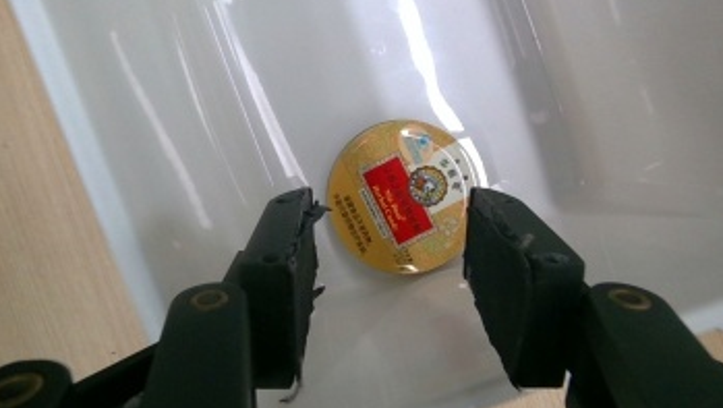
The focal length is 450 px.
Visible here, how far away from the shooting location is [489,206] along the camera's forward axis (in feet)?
0.310

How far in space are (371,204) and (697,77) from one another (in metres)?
0.175

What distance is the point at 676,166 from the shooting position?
0.746ft

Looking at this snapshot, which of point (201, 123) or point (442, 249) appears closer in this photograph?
point (442, 249)

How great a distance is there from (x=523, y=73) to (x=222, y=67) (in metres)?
0.151

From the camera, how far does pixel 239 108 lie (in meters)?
0.226

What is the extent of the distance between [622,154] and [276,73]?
179 mm

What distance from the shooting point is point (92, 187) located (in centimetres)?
10.3

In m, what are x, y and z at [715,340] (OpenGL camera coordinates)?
(0.183, -0.071, -0.234)

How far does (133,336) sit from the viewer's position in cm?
23.7

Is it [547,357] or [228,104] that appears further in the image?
[228,104]

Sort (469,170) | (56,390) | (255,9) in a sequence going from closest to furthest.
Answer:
(56,390), (469,170), (255,9)

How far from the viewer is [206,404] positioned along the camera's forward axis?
5.0 cm

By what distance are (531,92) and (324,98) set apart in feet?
0.340

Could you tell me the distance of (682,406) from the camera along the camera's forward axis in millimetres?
50

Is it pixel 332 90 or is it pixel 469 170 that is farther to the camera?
pixel 332 90

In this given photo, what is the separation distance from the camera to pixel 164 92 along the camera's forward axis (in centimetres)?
22.3

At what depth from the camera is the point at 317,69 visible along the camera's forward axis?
0.225 m

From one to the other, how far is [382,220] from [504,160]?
0.244 ft

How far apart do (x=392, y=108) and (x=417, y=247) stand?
2.84 inches

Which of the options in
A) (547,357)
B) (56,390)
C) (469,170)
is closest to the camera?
(56,390)

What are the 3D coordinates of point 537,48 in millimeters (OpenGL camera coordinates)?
(88, 78, -224)

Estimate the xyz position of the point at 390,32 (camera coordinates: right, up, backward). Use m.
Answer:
(0.014, 0.086, -0.223)
